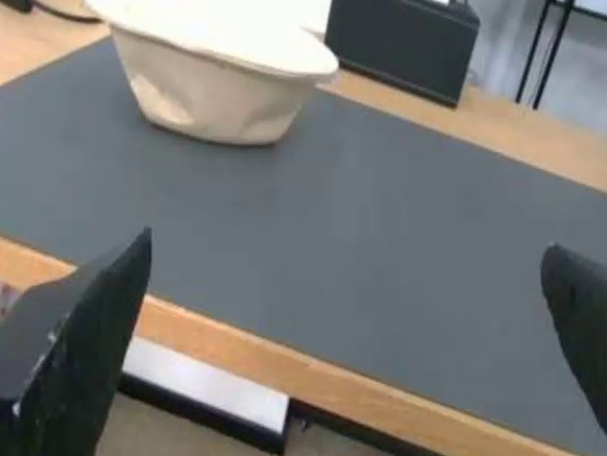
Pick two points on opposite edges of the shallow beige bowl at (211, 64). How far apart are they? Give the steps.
Physical size ≈ 17.7 cm
Edges: (118, 57), (334, 75)
Size in pixels = √((334 - 118)² + (75 - 57)²) = 217 px
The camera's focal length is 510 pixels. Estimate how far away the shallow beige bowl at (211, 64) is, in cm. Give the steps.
Depth = focal length × physical size / size in pixels = 510 × 17.7 / 217 = 41.6 cm
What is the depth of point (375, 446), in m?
1.368
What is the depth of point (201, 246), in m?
0.341
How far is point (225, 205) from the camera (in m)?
0.383
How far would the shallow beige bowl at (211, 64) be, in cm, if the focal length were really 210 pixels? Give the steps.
Depth = focal length × physical size / size in pixels = 210 × 17.7 / 217 = 17.1 cm
